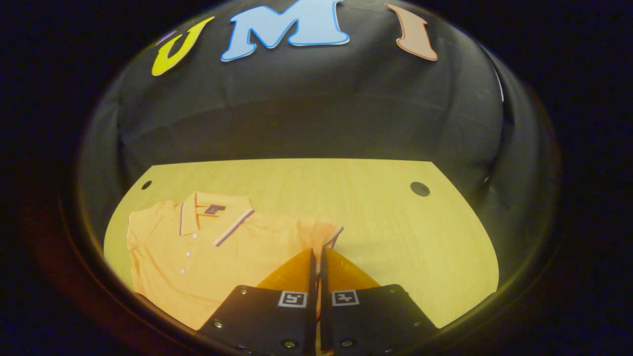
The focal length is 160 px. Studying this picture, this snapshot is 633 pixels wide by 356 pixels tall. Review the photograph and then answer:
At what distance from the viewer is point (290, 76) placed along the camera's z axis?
0.302m

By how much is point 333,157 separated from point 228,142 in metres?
0.314

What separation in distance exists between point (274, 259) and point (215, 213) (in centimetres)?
15.4

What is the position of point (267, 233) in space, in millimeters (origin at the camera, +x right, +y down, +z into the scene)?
(-79, 92, 233)

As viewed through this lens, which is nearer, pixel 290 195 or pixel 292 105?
pixel 290 195

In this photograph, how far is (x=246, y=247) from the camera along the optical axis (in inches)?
8.10

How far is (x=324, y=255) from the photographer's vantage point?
12.2 cm

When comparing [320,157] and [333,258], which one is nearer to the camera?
[333,258]

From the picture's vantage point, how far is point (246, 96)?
1.074 ft

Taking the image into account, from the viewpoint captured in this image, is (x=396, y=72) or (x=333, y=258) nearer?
(x=333, y=258)

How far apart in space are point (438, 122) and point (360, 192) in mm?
361

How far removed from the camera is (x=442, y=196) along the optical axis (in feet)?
0.932

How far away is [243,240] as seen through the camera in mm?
218

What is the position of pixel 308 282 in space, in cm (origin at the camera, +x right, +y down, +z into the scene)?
(-0.5, 7.2, 8.2)

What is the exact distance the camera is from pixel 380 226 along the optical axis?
9.43 inches

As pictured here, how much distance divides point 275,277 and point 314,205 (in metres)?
0.199

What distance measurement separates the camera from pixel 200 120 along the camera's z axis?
349 millimetres

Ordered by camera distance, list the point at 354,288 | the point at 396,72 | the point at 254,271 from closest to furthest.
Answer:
the point at 354,288
the point at 254,271
the point at 396,72

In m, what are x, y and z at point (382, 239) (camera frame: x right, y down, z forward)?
(0.102, 0.102, 0.219)

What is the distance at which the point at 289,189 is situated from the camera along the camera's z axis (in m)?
0.317

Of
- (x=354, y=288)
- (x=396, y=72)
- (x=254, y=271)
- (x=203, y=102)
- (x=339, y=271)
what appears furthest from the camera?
(x=203, y=102)

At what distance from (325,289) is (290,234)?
16.7cm

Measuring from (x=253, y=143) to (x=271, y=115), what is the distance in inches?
4.14
